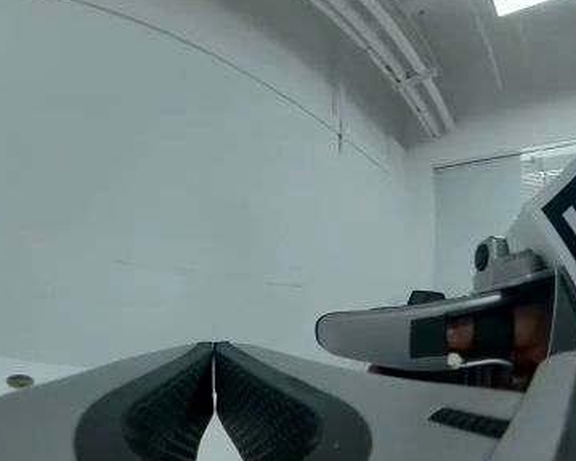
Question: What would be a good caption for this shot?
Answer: Gripper's-eye view of a pale room

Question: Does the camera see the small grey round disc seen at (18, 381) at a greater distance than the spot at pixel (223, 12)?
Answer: no

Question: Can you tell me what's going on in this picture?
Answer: A gripper's dark textured fingertips are in the foreground of a pale room, with another grey handheld device on the right, a hand partly visible in it, and pipes running along the ceiling.

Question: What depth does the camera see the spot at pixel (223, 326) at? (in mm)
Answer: 1012 mm

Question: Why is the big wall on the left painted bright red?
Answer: It isn't red; that wall is a plain pale white.

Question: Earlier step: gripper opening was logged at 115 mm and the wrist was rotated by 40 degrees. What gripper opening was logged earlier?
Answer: 115 mm

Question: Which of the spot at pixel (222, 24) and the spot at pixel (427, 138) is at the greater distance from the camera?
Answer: the spot at pixel (427, 138)

